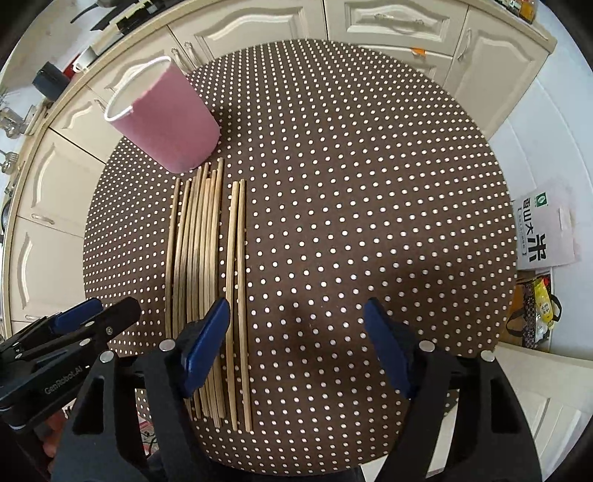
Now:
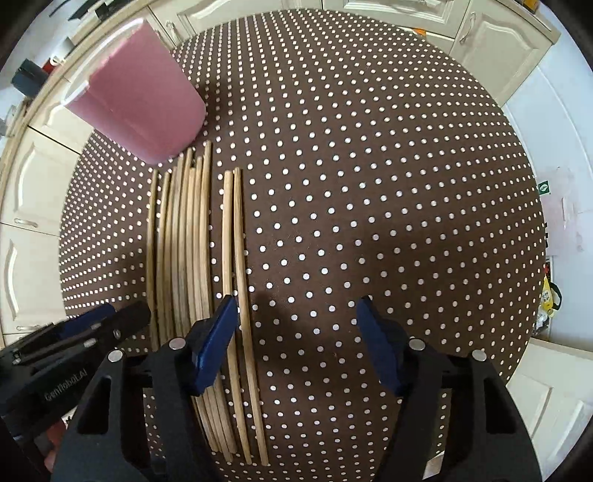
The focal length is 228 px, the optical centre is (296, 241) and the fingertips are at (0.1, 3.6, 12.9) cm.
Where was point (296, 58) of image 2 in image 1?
[302, 88]
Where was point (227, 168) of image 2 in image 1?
[234, 179]
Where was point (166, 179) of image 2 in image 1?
[186, 185]
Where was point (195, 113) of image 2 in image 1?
[210, 134]
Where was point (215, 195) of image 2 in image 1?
[225, 200]
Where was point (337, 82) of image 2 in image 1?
[338, 116]
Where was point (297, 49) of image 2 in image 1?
[303, 79]
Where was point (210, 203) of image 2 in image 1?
[221, 205]
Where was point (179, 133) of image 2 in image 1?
[197, 149]
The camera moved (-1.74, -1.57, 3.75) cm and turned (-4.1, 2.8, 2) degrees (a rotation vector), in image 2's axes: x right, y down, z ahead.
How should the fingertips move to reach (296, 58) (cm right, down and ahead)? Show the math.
Same point in image 1: (302, 88)
Lens distortion: too large to triangulate
Depth ~ 14.6 cm
Right of the camera ~ 0.0 cm
Down from the camera ~ -15.5 cm
Offset = (right, down, depth) - fingertips = (0.0, -15.5, 14.6) - (0.1, 3.6, 12.9) = (-0.1, -19.1, 1.7) cm
Between the fingers? no
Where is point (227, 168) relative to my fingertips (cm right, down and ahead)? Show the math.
Same point in image 1: (234, 179)
Lens distortion: small
Without the rotation = (234, 179) rotated by (4.1, -2.8, -2) degrees = (218, 163)
Disparity in x = 218 - 227 = -9 px, too small to triangulate
Depth ~ 13.7 cm
Right of the camera ~ -4.5 cm
Down from the camera ~ -4.7 cm
Offset = (right, down, depth) - fingertips = (-4.5, -4.7, 13.7) - (0.1, 3.6, 12.9) = (-4.6, -8.3, 0.8) cm
Between the fingers? no
